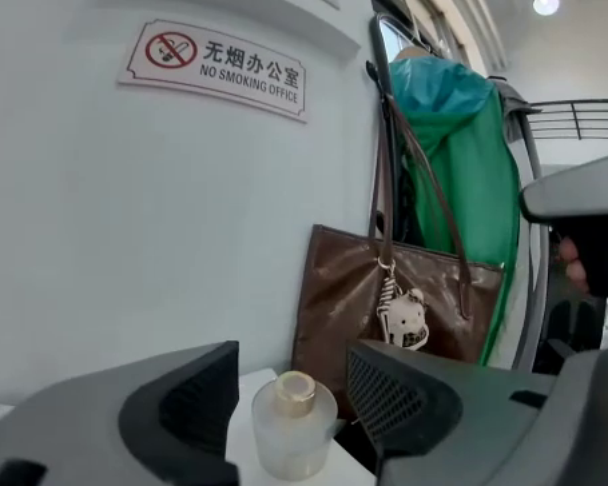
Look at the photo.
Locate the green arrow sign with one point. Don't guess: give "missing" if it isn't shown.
missing
distance from camera to the green garment (inches)? No need to be exact. Don't guess: give "missing" if it isn't shown.
14
Let me know the depth of the no-smoking sign. (in inches) No need to be exact. Don't guess: give "missing" if it isn't shown.
8
Where along the depth axis is the brown handbag at pixel column 398, row 291, counting from the camera (inches)? No need to be exact. Don't guess: give "missing" if it isn't shown.
10
